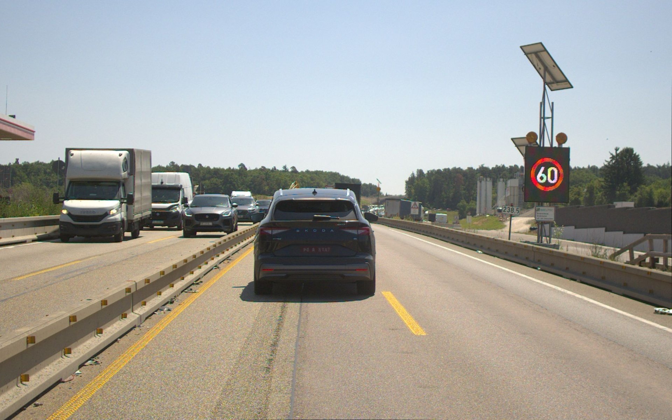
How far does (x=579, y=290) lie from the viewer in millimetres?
19736

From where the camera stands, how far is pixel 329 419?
8100 millimetres

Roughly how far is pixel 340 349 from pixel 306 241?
4.94 meters

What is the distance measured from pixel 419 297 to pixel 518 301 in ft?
4.74

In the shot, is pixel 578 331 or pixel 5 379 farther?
pixel 578 331

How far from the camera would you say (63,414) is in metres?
8.20

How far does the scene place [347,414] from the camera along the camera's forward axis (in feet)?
27.0

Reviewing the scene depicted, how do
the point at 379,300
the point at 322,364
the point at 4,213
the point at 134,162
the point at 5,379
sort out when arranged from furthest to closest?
the point at 134,162 → the point at 4,213 → the point at 379,300 → the point at 322,364 → the point at 5,379

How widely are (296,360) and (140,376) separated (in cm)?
152

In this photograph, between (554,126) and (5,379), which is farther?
(554,126)

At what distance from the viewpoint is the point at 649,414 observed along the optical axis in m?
8.36

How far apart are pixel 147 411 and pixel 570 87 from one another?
30036 mm

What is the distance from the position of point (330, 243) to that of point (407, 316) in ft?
7.10

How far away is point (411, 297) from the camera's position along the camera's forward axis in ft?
57.5

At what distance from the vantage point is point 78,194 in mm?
39997

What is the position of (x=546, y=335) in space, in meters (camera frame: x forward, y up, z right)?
(12.95, -1.40, 2.29)

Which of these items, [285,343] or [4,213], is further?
[4,213]

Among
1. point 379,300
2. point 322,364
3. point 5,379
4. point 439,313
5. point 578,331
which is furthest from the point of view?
point 379,300

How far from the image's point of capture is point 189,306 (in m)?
16.1

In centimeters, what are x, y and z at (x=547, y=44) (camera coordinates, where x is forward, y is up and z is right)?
(3605, 482, 642)

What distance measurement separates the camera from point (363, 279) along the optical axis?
54.4ft

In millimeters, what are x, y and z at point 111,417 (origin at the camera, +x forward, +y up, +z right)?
(8106, -1419, -1505)

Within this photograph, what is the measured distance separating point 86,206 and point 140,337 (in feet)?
89.9
